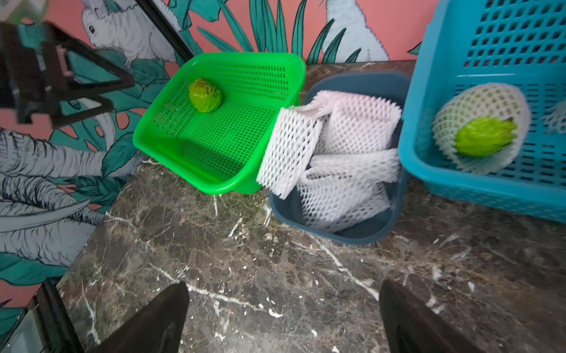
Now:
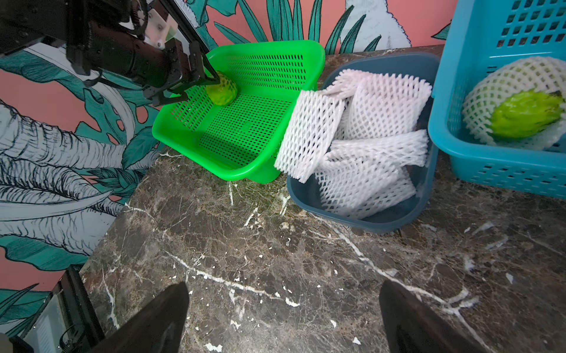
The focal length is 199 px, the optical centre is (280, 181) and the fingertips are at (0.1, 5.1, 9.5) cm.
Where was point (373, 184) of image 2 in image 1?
[350, 200]
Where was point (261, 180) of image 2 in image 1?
[245, 191]
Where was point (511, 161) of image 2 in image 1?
[466, 185]
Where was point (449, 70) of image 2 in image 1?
[417, 93]
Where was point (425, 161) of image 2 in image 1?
[398, 177]
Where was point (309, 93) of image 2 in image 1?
[289, 111]
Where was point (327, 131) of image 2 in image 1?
[305, 148]
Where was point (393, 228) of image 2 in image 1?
[369, 241]
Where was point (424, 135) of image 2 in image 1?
[395, 155]
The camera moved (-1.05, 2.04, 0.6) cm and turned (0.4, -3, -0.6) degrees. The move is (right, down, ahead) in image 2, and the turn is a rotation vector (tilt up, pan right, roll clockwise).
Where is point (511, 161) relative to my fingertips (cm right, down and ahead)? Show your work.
Match in image 1: (466, 185)
Lens distortion: small
With the camera's turn undone = (466, 185) rotated by (-0.4, 3, 0.6) degrees = (487, 189)
Shift in y = 189 - 161 = 28 px
Pixels from centre = 189 - 181 = 8 px
Depth = (focal length · move down - pixels from centre · move ahead) / shift = (199 · 2.04 - 8 · 0.6) / 28 = (405.96 - 4.8) / 28 = 401.16 / 28 = 14.3 cm
Right of the camera = (x - centre x) · depth / focal length = (511 - 280) · 14.3 / 199 = 16.6 cm
Down from the camera = (y - centre y) · depth / focal length = (161 - 181) · 14.3 / 199 = -1.4 cm
Offset = (right, down, depth) - fingertips = (16.6, -1.4, 14.3) - (0.1, 5.1, 9.5) = (16.5, -6.5, 4.8) cm
Between the fingers? no
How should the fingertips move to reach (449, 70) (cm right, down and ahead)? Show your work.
Match in image 1: (417, 93)
Lens distortion: small
With the camera's turn undone = (417, 93) rotated by (-0.4, 3, 0.6) degrees = (433, 93)
Shift in y = 93 - 70 = 23 px
Pixels from centre = 93 - 181 = -88 px
Depth = (focal length · move down - pixels from centre · move ahead) / shift = (199 · 2.04 - (-88) · 0.6) / 23 = (405.96 - (-52.8)) / 23 = 458.76 / 23 = 19.9 cm
Right of the camera ≈ 17.0 cm
Down from the camera ≈ -10.4 cm
Offset = (right, down, depth) - fingertips = (17.0, -10.4, 19.9) - (0.1, 5.1, 9.5) = (16.9, -15.5, 10.4) cm
Between the fingers? no
